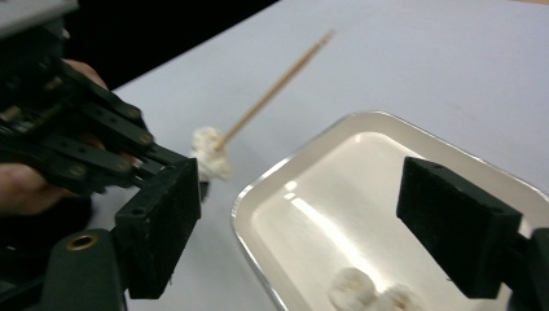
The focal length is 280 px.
What's the distance to the surface at column 150, row 290 from the camera position? Tell me briefly. Around 6.8 centimeters.
Of the surface at column 323, row 42 and the surface at column 387, row 287, which is a longer way from the camera? Tell me briefly. I think the surface at column 323, row 42.
What is the distance between the surface at column 429, row 293 and the surface at column 212, row 115, measured point to point? Tell me briefly. They're about 26.5 centimeters apart.
Check if the surface at column 212, row 115 is closer to camera than the surface at column 134, row 86. Yes.
Can you see whether the surface at column 429, row 293 or the surface at column 157, row 241 is farther from the camera? Tell me briefly. I'd go with the surface at column 429, row 293.
